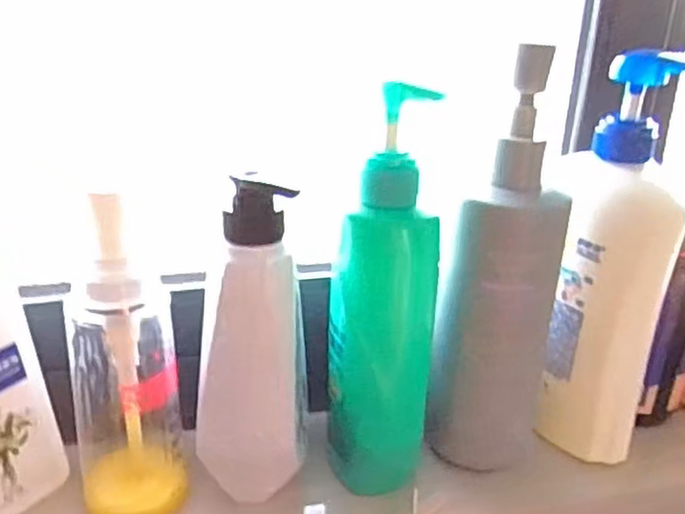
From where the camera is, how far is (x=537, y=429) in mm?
474

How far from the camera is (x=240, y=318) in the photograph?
377 mm

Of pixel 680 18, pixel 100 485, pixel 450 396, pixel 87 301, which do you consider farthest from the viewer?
pixel 680 18

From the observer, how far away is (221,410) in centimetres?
38.9

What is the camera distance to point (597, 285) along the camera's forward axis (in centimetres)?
43.8

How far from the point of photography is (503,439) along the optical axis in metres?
0.459

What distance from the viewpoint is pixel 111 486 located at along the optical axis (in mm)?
411

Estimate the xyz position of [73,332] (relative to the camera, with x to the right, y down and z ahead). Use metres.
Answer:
(-0.149, 0.042, 0.378)

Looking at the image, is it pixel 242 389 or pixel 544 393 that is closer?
pixel 242 389

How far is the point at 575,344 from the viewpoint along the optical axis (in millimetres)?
457

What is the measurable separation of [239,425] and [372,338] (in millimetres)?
91

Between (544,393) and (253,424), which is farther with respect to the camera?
(544,393)

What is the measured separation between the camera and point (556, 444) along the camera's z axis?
475mm

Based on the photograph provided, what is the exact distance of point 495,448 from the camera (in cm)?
46.0

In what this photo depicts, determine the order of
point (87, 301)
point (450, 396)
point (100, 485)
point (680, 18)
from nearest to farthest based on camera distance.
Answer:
point (87, 301)
point (100, 485)
point (450, 396)
point (680, 18)

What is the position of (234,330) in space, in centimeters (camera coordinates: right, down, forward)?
(-6.0, 4.1, 37.8)

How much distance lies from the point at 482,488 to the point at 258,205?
24.8 centimetres

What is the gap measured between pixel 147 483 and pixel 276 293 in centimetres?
14.7

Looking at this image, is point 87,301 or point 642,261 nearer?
point 87,301

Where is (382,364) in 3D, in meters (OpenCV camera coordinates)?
(0.024, 0.064, 0.409)

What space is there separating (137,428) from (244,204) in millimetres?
156

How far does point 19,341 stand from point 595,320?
1.146 feet

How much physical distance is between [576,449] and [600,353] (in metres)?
0.073
